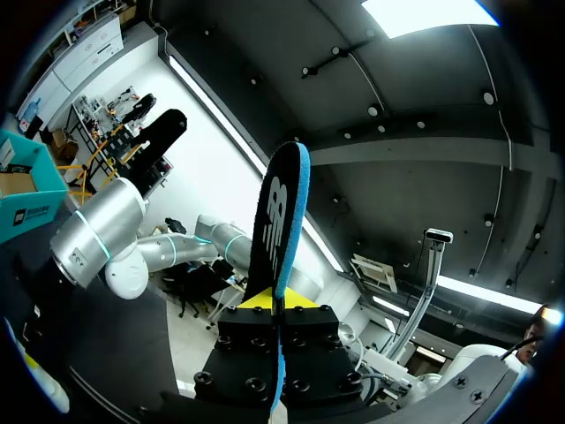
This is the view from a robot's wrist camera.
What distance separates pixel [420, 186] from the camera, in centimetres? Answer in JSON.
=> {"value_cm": 206.2}
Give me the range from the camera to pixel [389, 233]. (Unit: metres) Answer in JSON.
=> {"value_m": 3.254}
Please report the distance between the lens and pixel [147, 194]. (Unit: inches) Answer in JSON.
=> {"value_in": 84.9}
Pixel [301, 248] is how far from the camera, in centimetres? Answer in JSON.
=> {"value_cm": 413.9}
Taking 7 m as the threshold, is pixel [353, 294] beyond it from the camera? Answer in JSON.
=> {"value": false}
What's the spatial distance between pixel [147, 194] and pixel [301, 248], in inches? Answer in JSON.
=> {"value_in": 127.8}
